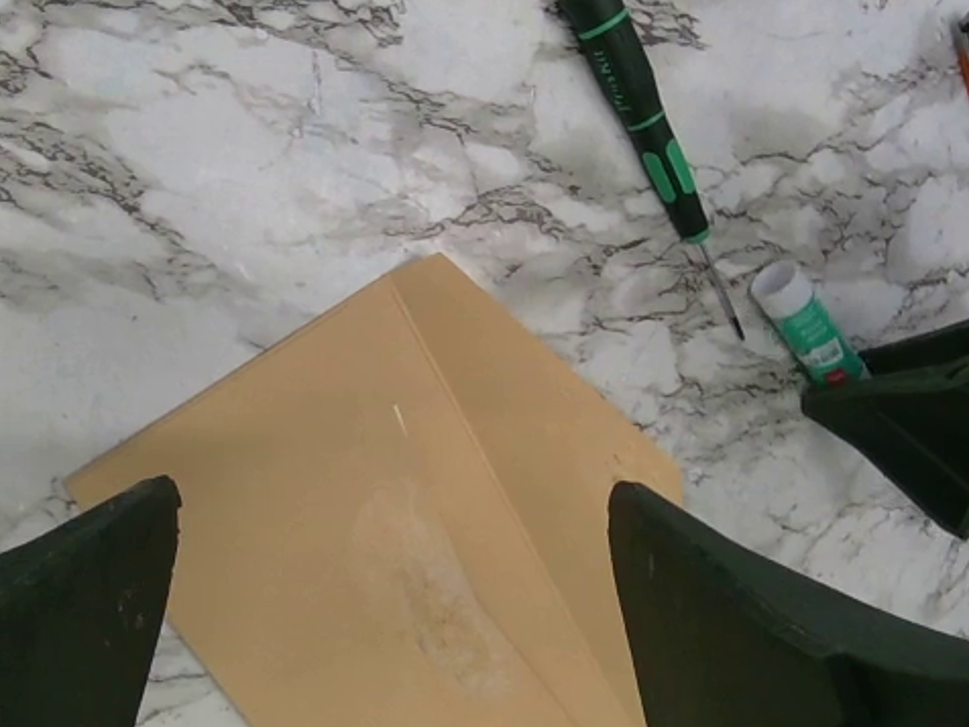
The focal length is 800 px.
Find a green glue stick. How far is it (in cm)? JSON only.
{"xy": [780, 288], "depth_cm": 31.4}
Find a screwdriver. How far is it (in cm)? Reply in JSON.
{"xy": [595, 11], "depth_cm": 25.0}
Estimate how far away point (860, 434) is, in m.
0.320
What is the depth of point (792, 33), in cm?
30.9
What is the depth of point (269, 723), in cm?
25.0
